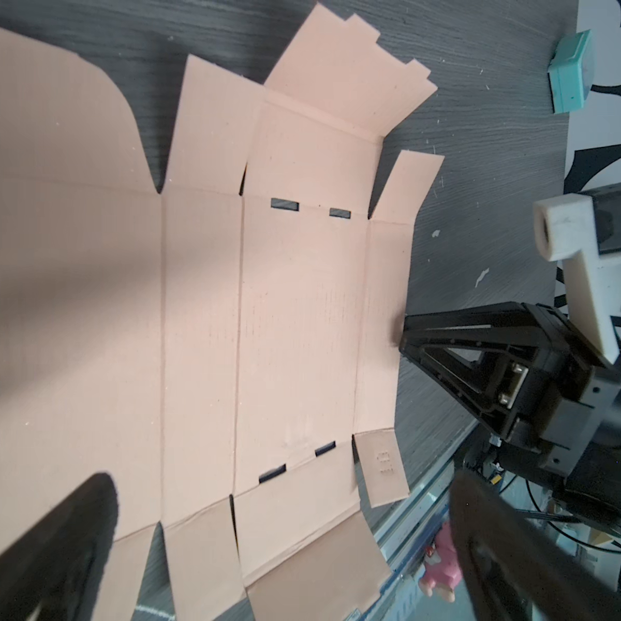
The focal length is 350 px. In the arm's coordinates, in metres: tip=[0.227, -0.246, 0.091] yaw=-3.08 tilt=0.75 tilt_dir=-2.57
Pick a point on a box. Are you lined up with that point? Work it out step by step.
Box: pixel (36, 324)
Where the gripper would land, going straight down: (161, 399)
Offset right in the image ~ -0.044 m
Offset up in the image ~ 0.038 m
Image right, in the arm's axes = (cos(yaw), sin(yaw)) = (cos(-3.08), sin(-3.08)) = (-0.998, -0.062)
Image up, in the arm's axes = (-sin(yaw), cos(yaw)) = (0.062, -0.998)
Move = offset right * image right + offset up * image up = -0.044 * (-0.998, -0.062) + 0.038 * (0.062, -0.998) = (0.046, -0.035) m
New position = tip + move = (0.227, -0.246) + (0.046, -0.035) = (0.273, -0.281) m
Distance to move = sqrt(0.046**2 + (-0.035)**2) = 0.058 m
Lined up (within 0.02 m)? 0.058 >= 0.02, so no
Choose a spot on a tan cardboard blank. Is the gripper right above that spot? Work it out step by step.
Tan cardboard blank: pixel (202, 555)
Where the gripper would land, going straight down: (161, 399)
Offset right in the image ~ 0.017 m
Offset up in the image ~ -0.081 m
Image right, in the arm's axes = (cos(yaw), sin(yaw)) = (cos(-3.08), sin(-3.08)) = (-0.998, -0.062)
Image up, in the arm's axes = (-sin(yaw), cos(yaw)) = (0.062, -0.998)
Move = offset right * image right + offset up * image up = 0.017 * (-0.998, -0.062) + (-0.081) * (0.062, -0.998) = (-0.022, 0.080) m
New position = tip + move = (0.227, -0.246) + (-0.022, 0.080) = (0.205, -0.166) m
Distance to move = sqrt((-0.022)**2 + 0.080**2) = 0.083 m
Lined up (within 0.02 m)? 0.083 >= 0.02, so no
